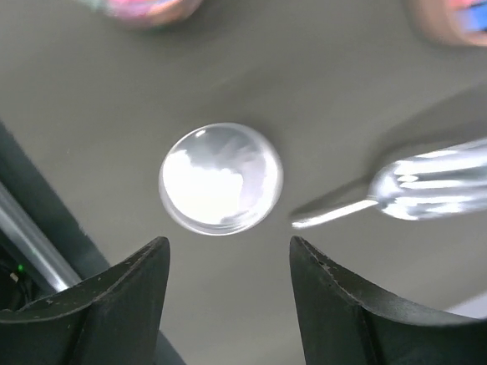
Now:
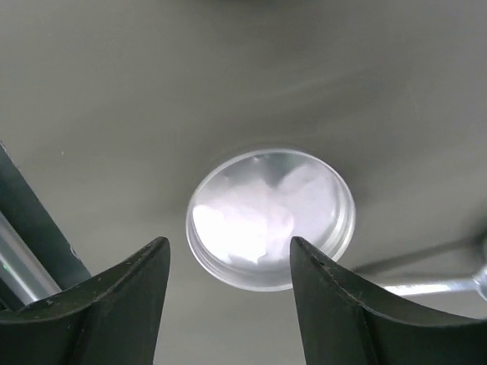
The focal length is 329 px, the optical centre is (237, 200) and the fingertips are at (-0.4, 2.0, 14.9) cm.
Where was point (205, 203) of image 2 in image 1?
[170, 171]
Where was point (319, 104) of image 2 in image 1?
[238, 91]
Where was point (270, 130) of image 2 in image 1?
[208, 112]
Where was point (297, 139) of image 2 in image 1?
[229, 116]
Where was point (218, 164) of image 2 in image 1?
[175, 142]
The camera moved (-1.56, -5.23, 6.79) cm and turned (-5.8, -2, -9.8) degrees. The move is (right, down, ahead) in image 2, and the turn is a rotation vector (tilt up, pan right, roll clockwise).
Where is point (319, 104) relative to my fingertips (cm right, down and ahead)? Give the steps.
In image 1: (238, 91)
Lens distortion: small
Corrected for the turn = (238, 91) rotated by (5.8, 2, 9.8) degrees = (272, 55)
Disparity in y = 55 - 104 = -49 px
Pixels from centre = 55 - 200 = -145 px
Depth = (focal length * move down - pixels from centre * move ahead) / disparity = (329 * (-5.23) - (-145) * 6.79) / (-49) = (-1720.67 - (-984.55)) / (-49) = -736.12 / (-49) = 15.0 cm
Right of the camera = (x - centre x) * depth / focal length = (319 - 237) * 15.0 / 329 = 3.7 cm
Down from the camera = (y - centre y) * depth / focal length = (104 - 200) * 15.0 / 329 = -4.4 cm
From the fingertips = (right, down, depth) - fingertips = (3.7, -4.4, 15.0) - (-0.4, 2.0, 14.9) = (4.1, -6.4, 0.1) cm
Between the fingers? no
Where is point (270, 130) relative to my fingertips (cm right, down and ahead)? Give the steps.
In image 1: (208, 112)
Lens distortion: small
Corrected for the turn = (208, 112) rotated by (5.8, 2, 9.8) degrees = (237, 73)
Disparity in y = 73 - 130 = -57 px
Pixels from centre = 73 - 200 = -127 px
Depth = (focal length * move down - pixels from centre * move ahead) / disparity = (329 * (-5.23) - (-127) * 6.79) / (-57) = (-1720.67 - (-862.33)) / (-57) = -858.34 / (-57) = 15.1 cm
Right of the camera = (x - centre x) * depth / focal length = (270 - 237) * 15.1 / 329 = 1.5 cm
Down from the camera = (y - centre y) * depth / focal length = (130 - 200) * 15.1 / 329 = -3.2 cm
From the fingertips = (right, down, depth) - fingertips = (1.5, -3.2, 15.1) - (-0.4, 2.0, 14.9) = (1.9, -5.2, 0.2) cm
Between the fingers? no
